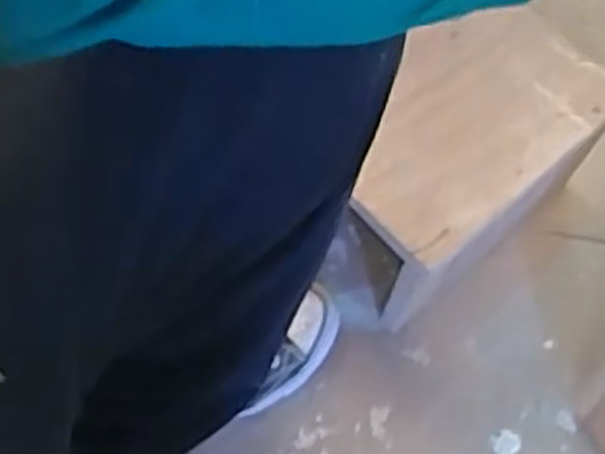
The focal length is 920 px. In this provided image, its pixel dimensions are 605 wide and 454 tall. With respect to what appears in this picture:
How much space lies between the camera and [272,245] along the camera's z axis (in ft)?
1.653

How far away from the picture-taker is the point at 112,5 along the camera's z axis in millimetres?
348

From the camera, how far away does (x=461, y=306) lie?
0.845 m

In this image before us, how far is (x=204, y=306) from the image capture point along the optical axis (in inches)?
20.51

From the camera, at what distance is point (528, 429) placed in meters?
0.792

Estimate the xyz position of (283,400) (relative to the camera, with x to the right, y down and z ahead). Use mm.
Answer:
(-17, 154, 795)

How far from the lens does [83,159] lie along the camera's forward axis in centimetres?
42.5

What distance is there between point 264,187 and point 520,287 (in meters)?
0.457

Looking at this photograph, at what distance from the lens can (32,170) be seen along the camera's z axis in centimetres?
42.2

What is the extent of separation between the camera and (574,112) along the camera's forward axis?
28.72 inches

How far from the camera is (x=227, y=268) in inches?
19.72

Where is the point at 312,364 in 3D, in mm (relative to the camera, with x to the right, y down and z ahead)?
(8, 122, 799)

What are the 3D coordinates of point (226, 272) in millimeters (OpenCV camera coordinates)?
(-42, 26, 502)
